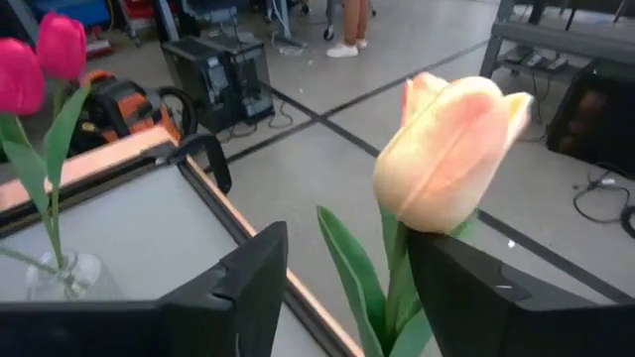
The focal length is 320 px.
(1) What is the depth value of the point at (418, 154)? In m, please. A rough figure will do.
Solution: 0.09 m.
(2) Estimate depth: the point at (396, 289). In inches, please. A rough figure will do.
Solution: 4 in.
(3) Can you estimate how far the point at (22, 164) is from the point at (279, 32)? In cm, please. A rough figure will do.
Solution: 380 cm.
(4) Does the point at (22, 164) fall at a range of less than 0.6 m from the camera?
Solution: Yes.
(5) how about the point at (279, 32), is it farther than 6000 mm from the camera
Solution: No.
